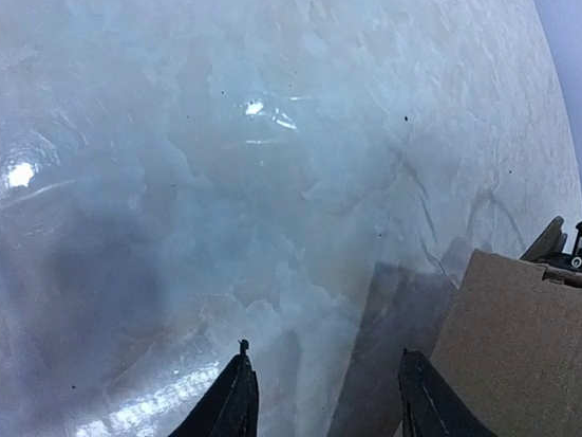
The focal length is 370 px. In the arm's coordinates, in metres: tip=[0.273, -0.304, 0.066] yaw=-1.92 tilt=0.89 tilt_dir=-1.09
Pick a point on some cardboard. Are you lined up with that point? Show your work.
Cardboard: at (548, 351)
Spot straight below the gripper: (233, 330)
Gap right in the image ≈ 0.067 m
Gap up in the image ≈ -0.009 m
Image right, in the arm's axes = (cos(yaw), sin(yaw)) = (cos(-1.92), sin(-1.92)) = (-0.342, -0.940)
Image up, in the arm's axes = (-sin(yaw), cos(yaw)) = (0.940, -0.342)
Move = gap right × image right + gap up × image up = 0.067 × (-0.342, -0.940) + (-0.009) × (0.940, -0.342) = (-0.031, -0.060) m
New position = tip + move = (0.273, -0.304) + (-0.031, -0.060) = (0.242, -0.364) m
Distance to move = √((-0.031)² + (-0.060)²) = 0.068 m
Lined up (within 0.02 m)? 0.068 ≥ 0.02, so no
